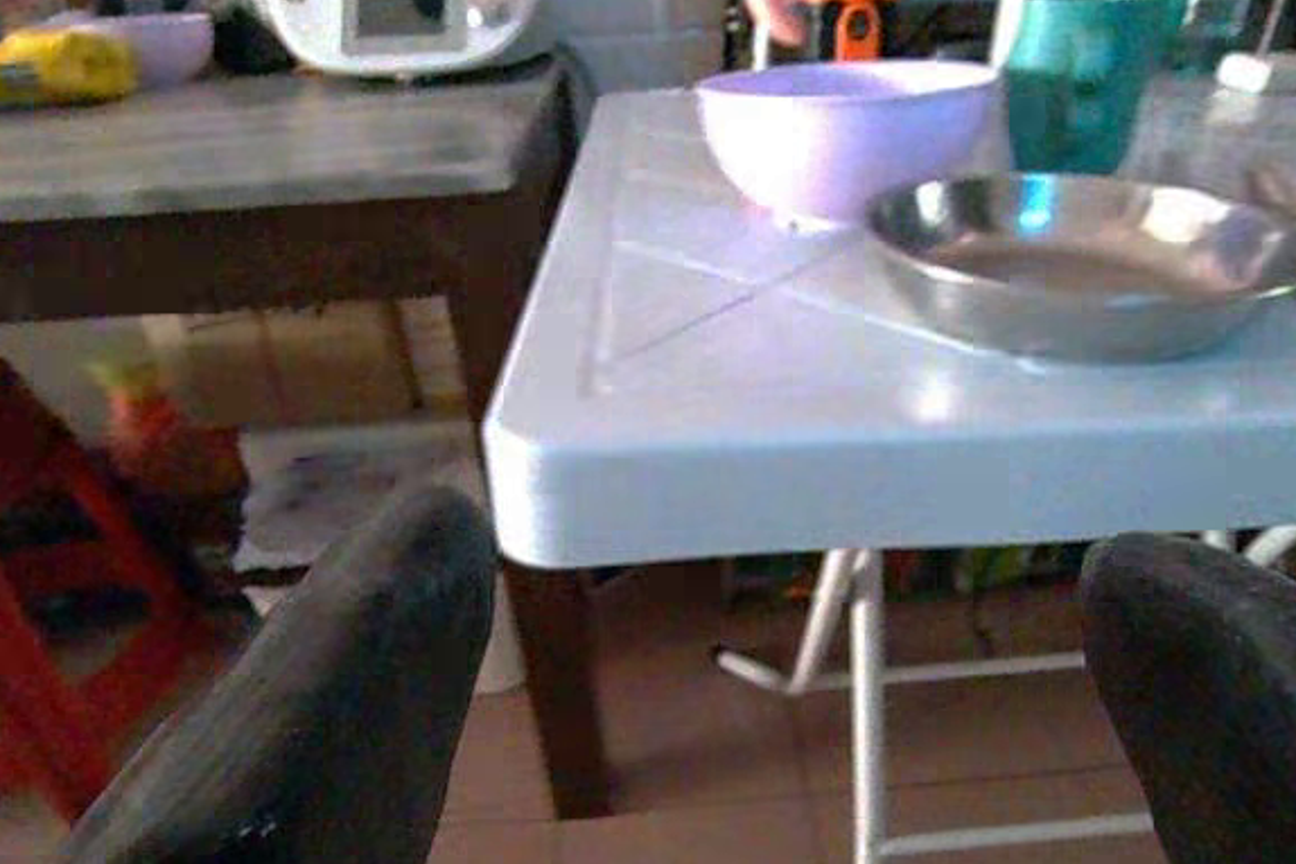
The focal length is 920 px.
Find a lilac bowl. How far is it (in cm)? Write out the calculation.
Location: (813, 143)
Endpoints: (709, 148), (978, 139)
Apparent size = √((978 - 709)² + (148 - 139)²) = 269 px
True size ≈ 12.5 cm
Distance = focal length × true size / apparent size = 920 × 12.5 / 269 = 42.8 cm
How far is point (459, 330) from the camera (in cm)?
67.4
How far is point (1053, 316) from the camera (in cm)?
28.4
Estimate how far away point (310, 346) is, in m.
1.133
